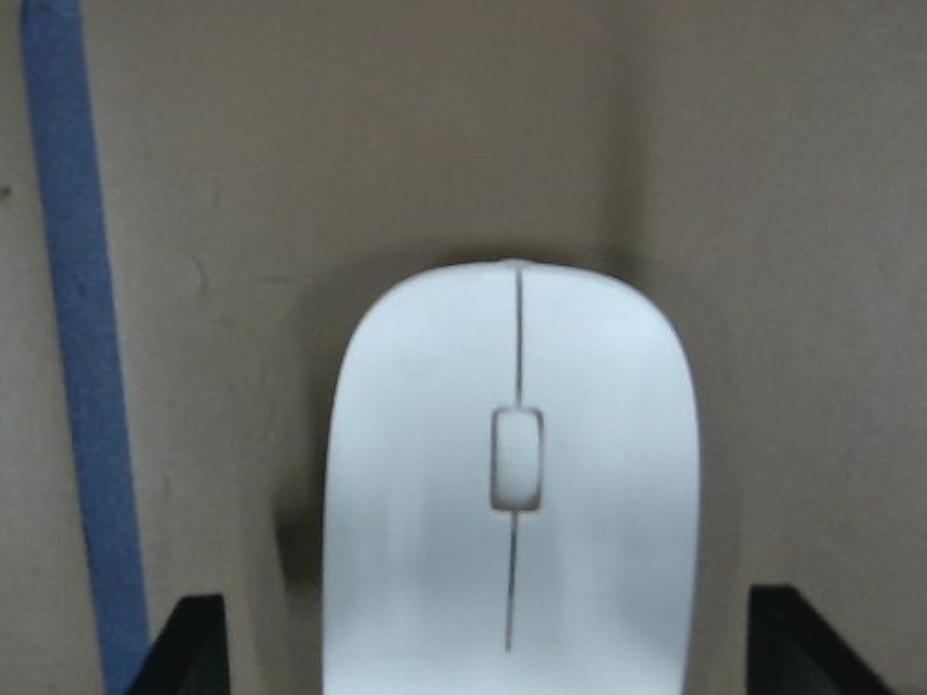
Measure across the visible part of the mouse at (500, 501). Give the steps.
Real size ≈ 5.8 cm
Edge pixels: (325, 501), (697, 501)
Size in pixels = 697 - 325 = 372 px
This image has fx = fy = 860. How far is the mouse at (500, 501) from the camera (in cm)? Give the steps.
Depth = focal length × real size / size in pixels = 860 × 5.8 / 372 = 13.4 cm
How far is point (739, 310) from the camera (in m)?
0.14
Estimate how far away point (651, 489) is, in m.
0.13
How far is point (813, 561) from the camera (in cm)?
15.8
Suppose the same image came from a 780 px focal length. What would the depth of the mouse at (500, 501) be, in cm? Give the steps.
Depth = focal length × real size / size in pixels = 780 × 5.8 / 372 = 12.2 cm
